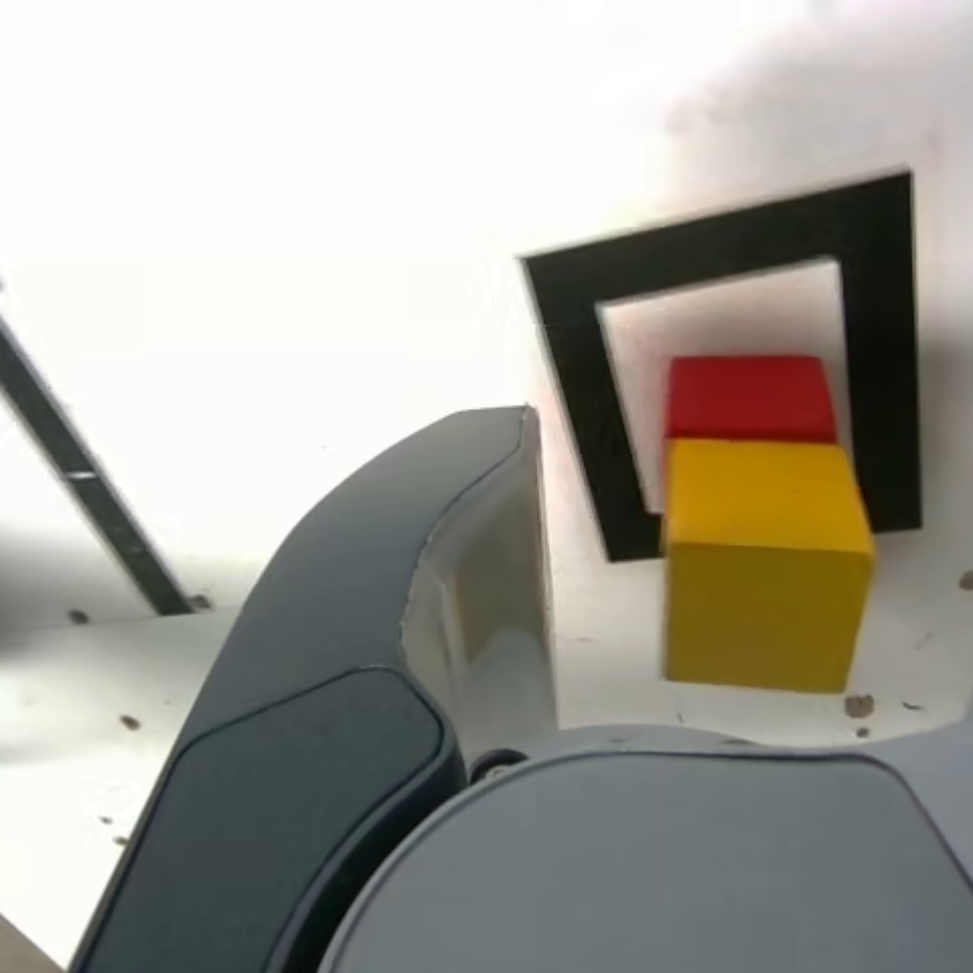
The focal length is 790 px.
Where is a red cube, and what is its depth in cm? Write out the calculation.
Location: (751, 398)
Edge pixels: (667, 399), (830, 399)
Apparent size = 830 − 667 = 163 px
Physical size ≈ 3.9 cm
Depth = focal length × physical size / apparent size = 790 × 3.9 / 163 = 18.9 cm
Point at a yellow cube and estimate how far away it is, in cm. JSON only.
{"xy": [767, 562], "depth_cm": 15.6}
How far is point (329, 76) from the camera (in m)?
0.195
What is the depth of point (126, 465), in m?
0.278
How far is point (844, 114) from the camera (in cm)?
18.0
